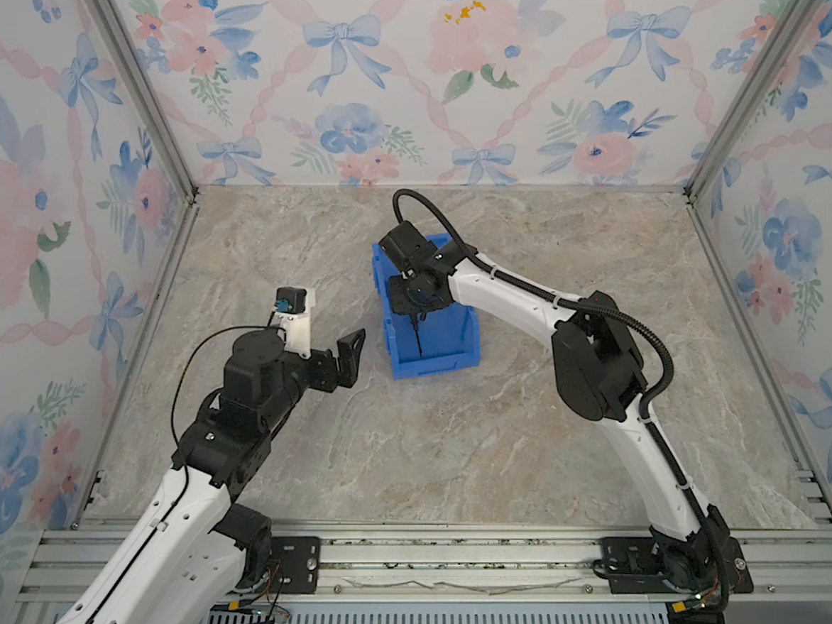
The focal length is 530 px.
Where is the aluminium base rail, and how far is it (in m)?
(360, 564), 0.769 m
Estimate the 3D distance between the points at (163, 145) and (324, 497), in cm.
78.1
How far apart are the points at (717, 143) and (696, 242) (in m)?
0.217
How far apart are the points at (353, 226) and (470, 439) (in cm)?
51.1
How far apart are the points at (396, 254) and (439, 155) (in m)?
0.440
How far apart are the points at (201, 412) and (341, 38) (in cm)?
69.4
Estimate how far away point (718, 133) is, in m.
1.124
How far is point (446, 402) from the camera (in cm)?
90.9
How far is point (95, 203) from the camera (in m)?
0.914
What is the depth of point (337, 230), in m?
1.153
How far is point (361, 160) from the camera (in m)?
1.197
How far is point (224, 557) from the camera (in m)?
0.616
